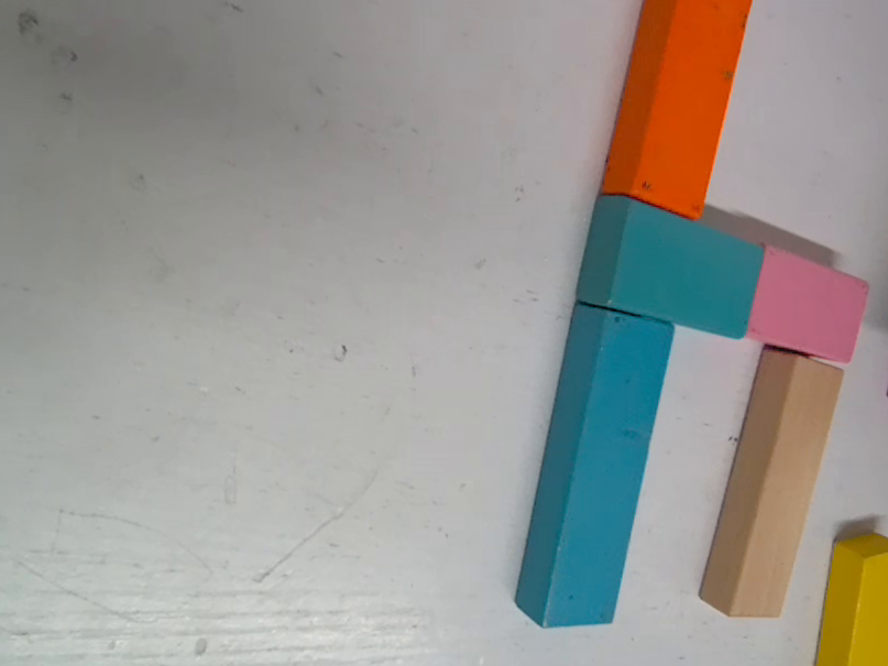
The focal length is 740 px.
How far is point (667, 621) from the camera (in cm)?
26.2
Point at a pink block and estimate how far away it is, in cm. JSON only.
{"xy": [810, 299], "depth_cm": 25.1}
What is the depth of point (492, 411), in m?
0.211
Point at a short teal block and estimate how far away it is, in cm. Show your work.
Pixel: (612, 378)
Endpoints: (560, 625), (624, 314)
Apparent size = √((624 − 560)² + (625 − 314)²) = 318 px
Actual size ≈ 8.9 cm
Distance from the camera = focal length × actual size / apparent size = 740 × 8.9 / 318 = 20.7 cm
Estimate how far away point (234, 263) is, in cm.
17.0
